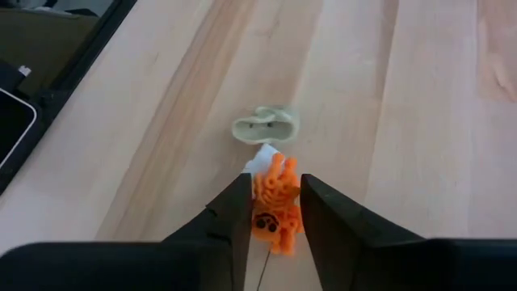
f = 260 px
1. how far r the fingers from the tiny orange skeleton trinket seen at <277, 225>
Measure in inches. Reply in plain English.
Right now, the tiny orange skeleton trinket seen at <277, 225> is 0.6 inches from the gripper tips.
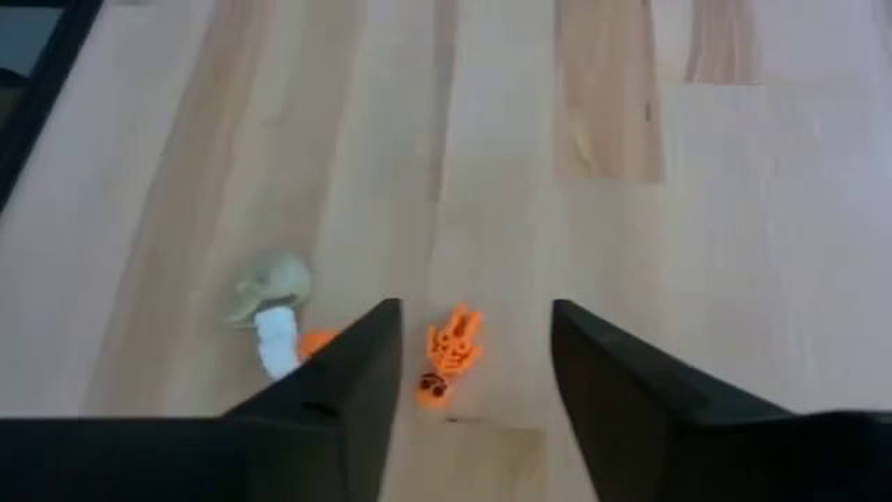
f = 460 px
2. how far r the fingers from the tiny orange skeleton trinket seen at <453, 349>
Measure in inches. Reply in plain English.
Right now, the tiny orange skeleton trinket seen at <453, 349> is 1.8 inches from the gripper tips.
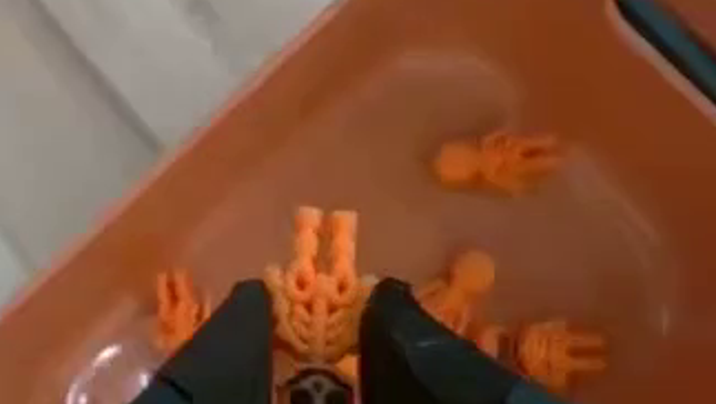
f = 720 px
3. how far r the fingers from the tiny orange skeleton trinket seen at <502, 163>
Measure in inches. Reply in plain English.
Right now, the tiny orange skeleton trinket seen at <502, 163> is 4.6 inches from the gripper tips.
